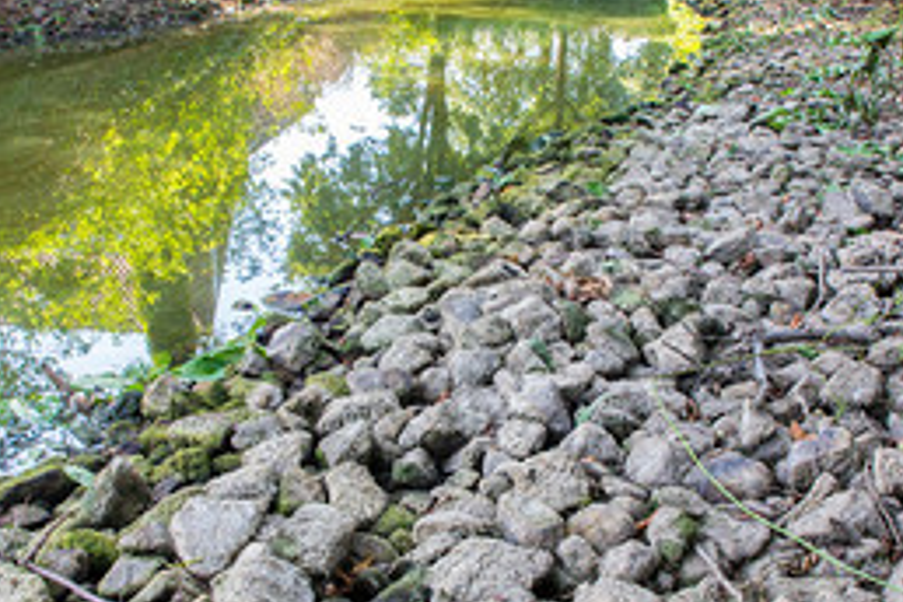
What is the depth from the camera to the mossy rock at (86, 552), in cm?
190.6
